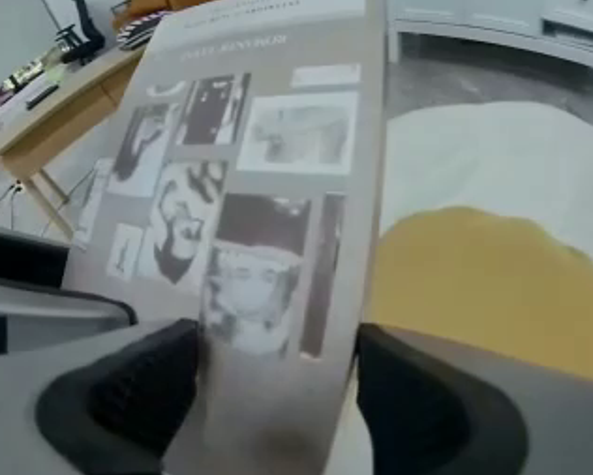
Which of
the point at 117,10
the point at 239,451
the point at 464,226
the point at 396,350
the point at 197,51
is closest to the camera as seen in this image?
the point at 396,350

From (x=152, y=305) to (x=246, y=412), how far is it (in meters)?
0.056

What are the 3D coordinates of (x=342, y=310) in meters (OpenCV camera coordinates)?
(0.015, 0.025, 0.097)

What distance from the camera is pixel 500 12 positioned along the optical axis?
71.1 cm

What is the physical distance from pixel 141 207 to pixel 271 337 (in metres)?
0.092

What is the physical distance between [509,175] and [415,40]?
1.270 m

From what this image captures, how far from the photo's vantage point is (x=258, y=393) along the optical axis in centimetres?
9.8

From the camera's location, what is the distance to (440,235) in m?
0.384

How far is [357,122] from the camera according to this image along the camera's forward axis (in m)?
0.103

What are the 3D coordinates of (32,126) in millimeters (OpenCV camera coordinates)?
(-774, -299, 600)

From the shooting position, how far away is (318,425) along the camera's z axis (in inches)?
3.56

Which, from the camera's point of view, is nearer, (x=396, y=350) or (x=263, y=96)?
(x=396, y=350)

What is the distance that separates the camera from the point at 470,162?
44.2cm

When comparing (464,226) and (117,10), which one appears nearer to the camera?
(464,226)

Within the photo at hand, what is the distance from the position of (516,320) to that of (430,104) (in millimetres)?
879

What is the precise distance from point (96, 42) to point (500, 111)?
13.244 feet

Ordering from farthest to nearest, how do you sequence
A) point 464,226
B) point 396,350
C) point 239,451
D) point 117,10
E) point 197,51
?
point 117,10 > point 464,226 > point 197,51 > point 239,451 > point 396,350

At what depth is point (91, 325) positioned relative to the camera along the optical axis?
9.6 centimetres

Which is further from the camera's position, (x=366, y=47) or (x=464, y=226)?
(x=464, y=226)

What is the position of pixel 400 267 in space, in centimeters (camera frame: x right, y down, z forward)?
(13.6, 4.1, 36.9)

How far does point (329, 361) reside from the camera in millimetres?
94

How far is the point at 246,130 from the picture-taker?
111 millimetres

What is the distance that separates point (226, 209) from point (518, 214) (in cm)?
46.0
